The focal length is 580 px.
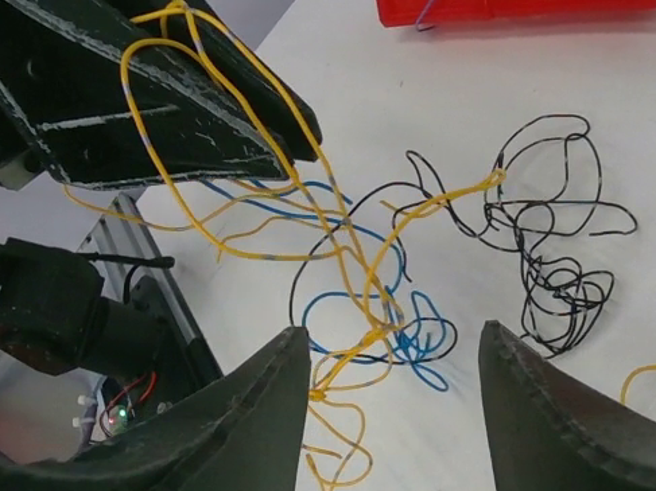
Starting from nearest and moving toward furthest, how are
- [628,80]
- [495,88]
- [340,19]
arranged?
[628,80]
[495,88]
[340,19]

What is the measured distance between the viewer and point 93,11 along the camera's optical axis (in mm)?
165

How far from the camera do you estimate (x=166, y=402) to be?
1.600 ft

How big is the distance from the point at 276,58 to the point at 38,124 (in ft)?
1.676

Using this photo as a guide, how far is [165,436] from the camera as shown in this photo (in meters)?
0.080

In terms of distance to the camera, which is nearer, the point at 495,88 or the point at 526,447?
the point at 526,447

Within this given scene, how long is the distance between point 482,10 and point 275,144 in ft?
0.994

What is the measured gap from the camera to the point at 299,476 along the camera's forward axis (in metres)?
0.362

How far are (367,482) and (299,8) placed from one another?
55.3cm

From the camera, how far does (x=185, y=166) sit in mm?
188

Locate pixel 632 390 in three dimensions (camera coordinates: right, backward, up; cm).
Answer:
(14.1, -25.1, -6.7)

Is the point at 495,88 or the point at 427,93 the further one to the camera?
the point at 427,93

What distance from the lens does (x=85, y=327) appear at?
1.581 ft

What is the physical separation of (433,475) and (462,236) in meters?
0.147

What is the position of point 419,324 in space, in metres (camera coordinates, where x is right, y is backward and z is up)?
(0.057, -0.354, -0.049)

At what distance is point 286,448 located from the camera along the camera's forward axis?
0.113 m

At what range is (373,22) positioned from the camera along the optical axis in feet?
1.859

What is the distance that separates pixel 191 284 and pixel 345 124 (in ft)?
0.678

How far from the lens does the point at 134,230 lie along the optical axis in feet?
2.312

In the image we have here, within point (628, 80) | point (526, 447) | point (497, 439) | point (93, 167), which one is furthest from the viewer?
point (628, 80)

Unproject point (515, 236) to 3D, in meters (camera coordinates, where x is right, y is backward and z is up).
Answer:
(0.112, -0.336, 0.006)

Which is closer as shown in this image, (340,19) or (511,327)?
(511,327)

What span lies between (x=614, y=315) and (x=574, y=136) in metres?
0.122
